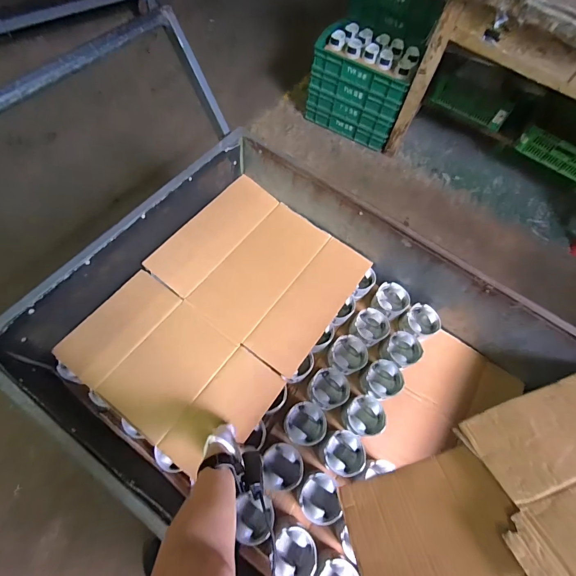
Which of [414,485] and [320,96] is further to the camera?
[320,96]

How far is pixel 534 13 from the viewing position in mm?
1028

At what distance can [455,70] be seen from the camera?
1.587 metres

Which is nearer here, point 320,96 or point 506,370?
point 506,370

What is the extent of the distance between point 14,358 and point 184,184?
516 millimetres

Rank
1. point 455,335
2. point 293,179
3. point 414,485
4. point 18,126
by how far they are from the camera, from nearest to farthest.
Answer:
point 414,485 → point 293,179 → point 455,335 → point 18,126

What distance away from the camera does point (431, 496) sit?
0.482m

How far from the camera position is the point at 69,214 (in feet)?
5.158

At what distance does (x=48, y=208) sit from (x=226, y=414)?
1431mm

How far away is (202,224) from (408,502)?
2.522 ft

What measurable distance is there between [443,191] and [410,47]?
2.240 ft

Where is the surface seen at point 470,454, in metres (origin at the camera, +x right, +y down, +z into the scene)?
(0.277, 0.254, 0.496)

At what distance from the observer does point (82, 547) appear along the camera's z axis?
100.4 cm

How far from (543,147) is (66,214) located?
228.0cm

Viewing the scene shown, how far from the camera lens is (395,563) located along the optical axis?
43.9cm

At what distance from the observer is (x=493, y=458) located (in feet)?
1.562

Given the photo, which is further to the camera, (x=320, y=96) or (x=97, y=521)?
(x=320, y=96)

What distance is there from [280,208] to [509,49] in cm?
105.0

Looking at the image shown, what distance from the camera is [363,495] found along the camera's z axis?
0.508 meters

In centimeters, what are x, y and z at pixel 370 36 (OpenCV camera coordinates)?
(39.3, -119.1, 154.2)

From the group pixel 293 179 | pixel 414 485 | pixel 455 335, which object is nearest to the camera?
pixel 414 485

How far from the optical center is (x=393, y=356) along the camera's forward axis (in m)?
0.856

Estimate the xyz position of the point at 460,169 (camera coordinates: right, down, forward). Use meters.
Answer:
(0.932, -0.640, 1.757)
